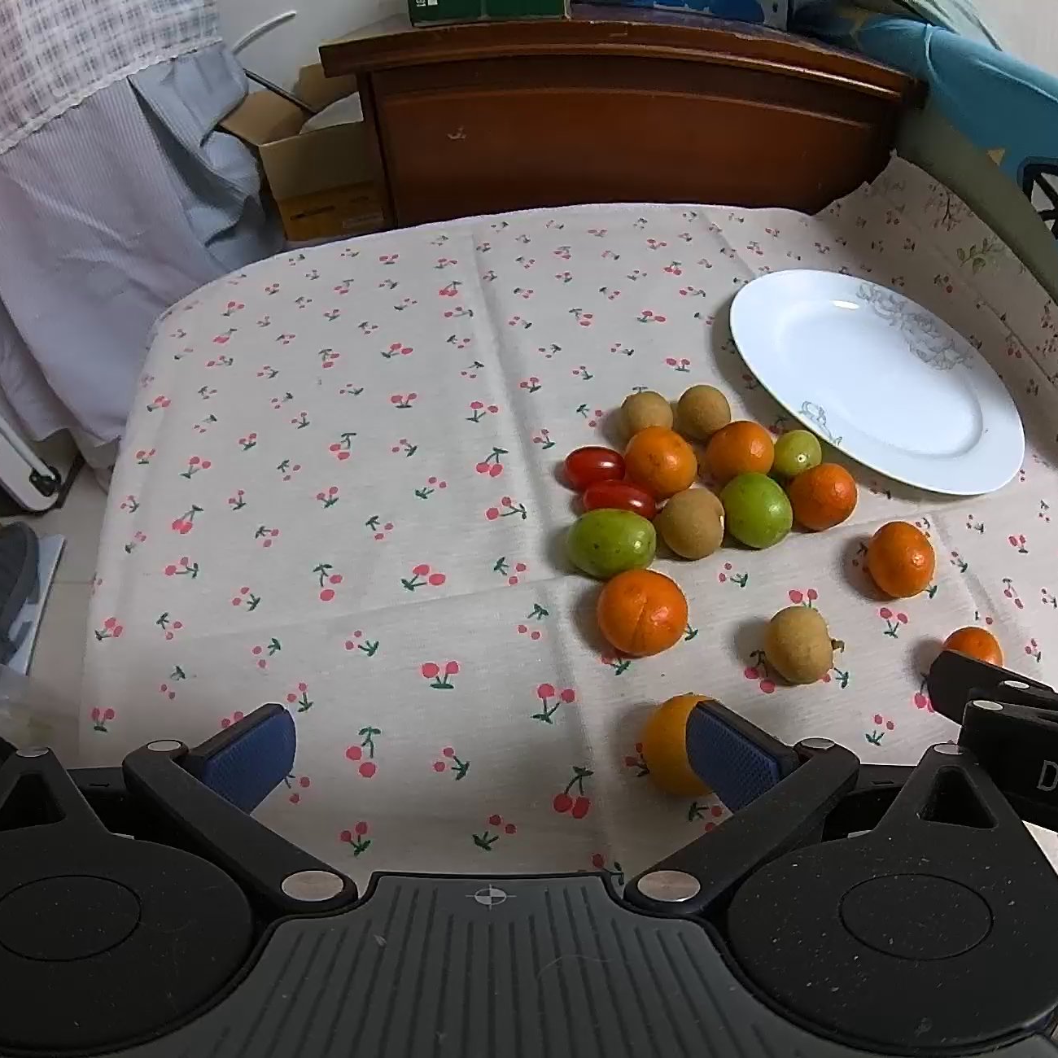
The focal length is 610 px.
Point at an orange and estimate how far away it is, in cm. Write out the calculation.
Pixel: (642, 611)
Opposite edges: (596, 612), (687, 612)
Size in the image = 687 - 596 = 91 px
True size ≈ 3.3 cm
Distance = focal length · true size / size in the image = 610 · 3.3 / 91 = 22.1 cm
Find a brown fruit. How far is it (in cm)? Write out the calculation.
Pixel: (692, 519)
Opposite edges: (669, 499), (718, 546)
Size in the image = √((718 - 669)² + (546 - 499)²) = 68 px
True size ≈ 2.8 cm
Distance = focal length · true size / size in the image = 610 · 2.8 / 68 = 25.1 cm
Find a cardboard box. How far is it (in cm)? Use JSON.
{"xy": [325, 181], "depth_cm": 53.9}
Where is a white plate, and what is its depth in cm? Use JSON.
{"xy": [872, 373], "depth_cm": 30.5}
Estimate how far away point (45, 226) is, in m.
0.41
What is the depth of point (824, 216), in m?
0.41
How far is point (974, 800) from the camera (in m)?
0.07
